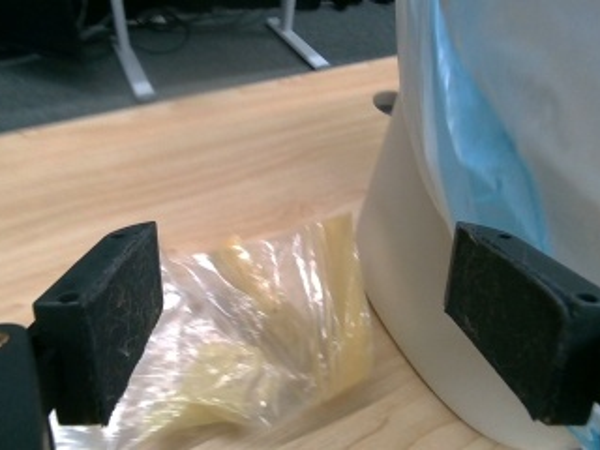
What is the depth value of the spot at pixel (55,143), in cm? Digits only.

32.8

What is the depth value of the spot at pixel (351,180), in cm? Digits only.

35.3

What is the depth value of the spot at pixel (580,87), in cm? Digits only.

10.0

